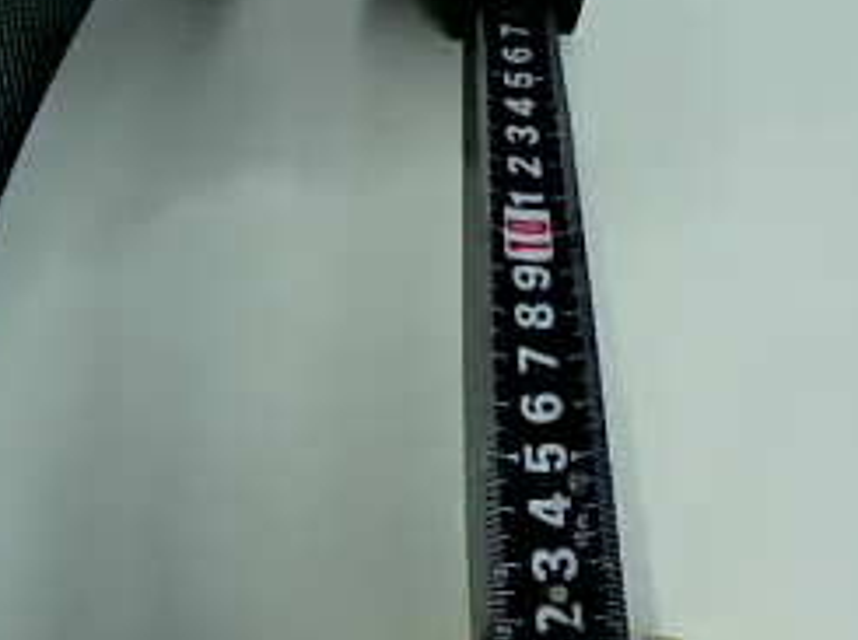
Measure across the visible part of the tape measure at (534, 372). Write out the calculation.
Real span ~ 2.3 cm
Edge pixels: (477, 376), (596, 369)
Span in pixels = sqrt((596 - 477)**2 + (376 - 369)**2) = 119 px
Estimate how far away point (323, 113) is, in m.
0.195
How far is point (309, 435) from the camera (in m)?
0.150
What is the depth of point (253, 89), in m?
0.202
